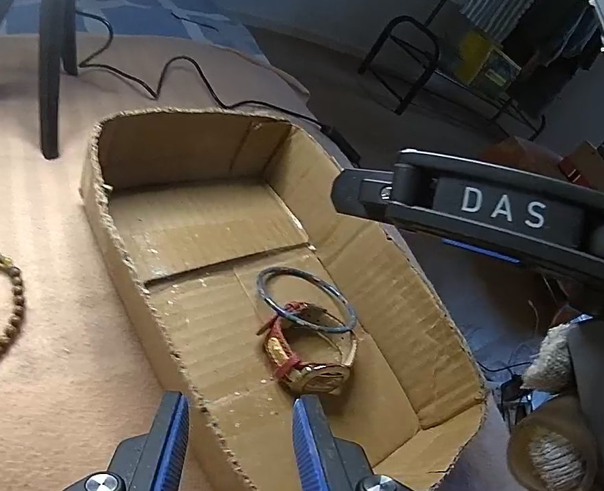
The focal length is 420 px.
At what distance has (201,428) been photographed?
15.3 centimetres

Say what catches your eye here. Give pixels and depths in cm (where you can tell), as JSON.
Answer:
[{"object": "open cardboard box", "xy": [126, 251]}, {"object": "blue bangle", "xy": [345, 304]}, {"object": "red-strap watch", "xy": [316, 369], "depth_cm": 22.2}, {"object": "black tripod", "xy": [50, 27], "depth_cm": 23.1}]

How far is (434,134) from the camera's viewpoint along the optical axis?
1.818m

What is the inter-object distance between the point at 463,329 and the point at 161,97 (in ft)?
2.915

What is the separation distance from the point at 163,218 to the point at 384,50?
201.4 cm

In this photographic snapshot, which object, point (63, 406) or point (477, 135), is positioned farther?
point (477, 135)

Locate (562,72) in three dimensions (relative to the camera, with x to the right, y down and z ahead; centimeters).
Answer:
(147.0, -99.0, 185.6)

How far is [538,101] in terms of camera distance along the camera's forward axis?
2091 mm

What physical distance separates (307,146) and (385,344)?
6.29 inches

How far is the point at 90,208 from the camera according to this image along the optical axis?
22.5 cm

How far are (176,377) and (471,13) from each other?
196.7cm

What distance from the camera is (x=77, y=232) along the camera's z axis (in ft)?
0.785

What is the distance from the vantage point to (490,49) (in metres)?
1.758

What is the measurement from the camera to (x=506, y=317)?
115.4 centimetres

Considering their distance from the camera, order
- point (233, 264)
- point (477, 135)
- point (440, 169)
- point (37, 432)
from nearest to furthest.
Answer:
1. point (440, 169)
2. point (37, 432)
3. point (233, 264)
4. point (477, 135)

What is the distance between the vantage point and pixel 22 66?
0.323 m

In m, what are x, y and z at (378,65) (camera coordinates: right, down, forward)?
(0.413, -0.930, 2.003)
